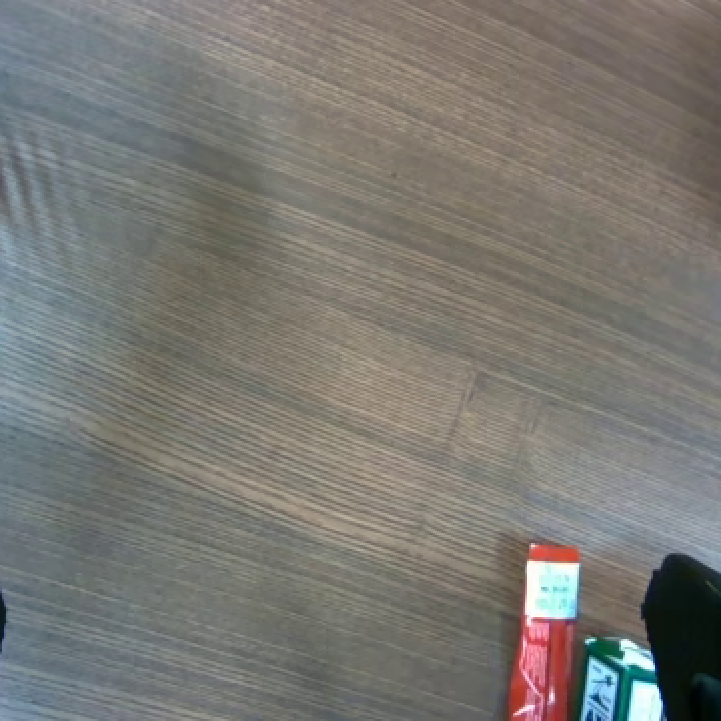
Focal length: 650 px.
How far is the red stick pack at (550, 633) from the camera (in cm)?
31.2
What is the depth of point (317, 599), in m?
0.291
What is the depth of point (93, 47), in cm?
30.6
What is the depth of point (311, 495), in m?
0.297
